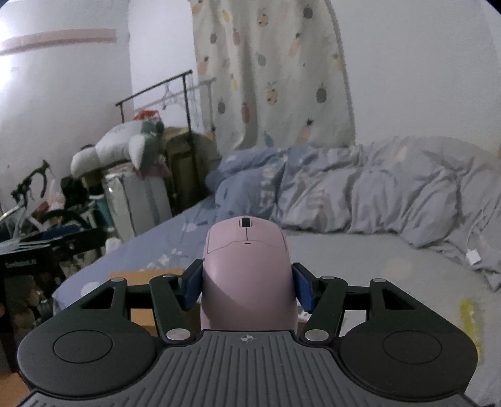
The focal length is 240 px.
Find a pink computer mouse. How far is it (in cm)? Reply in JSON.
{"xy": [247, 287], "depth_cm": 10.2}
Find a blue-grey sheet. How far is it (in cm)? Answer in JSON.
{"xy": [434, 191], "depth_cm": 63.4}
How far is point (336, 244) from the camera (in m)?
0.743
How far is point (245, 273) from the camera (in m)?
0.106
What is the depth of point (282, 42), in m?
1.038
